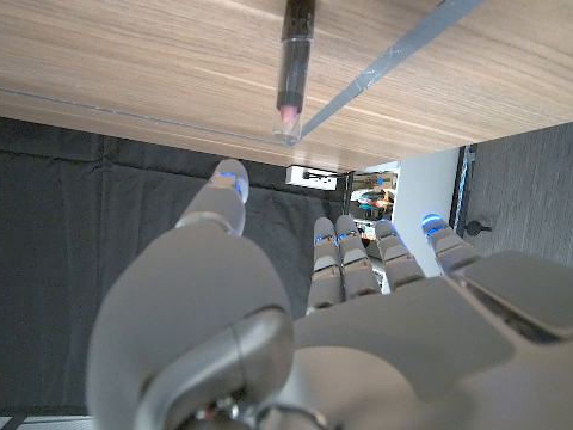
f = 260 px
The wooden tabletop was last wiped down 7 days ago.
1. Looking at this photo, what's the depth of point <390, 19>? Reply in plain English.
About 17.2 centimeters from the camera.
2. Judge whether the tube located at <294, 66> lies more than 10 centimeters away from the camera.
yes
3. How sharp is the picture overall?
It is a bit soft and grainy, with the nearest parts of the hand looking blurry.
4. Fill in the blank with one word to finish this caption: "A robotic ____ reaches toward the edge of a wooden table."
hand
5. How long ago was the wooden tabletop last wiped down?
7 days ago
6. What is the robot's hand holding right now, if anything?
Nothing, it's empty
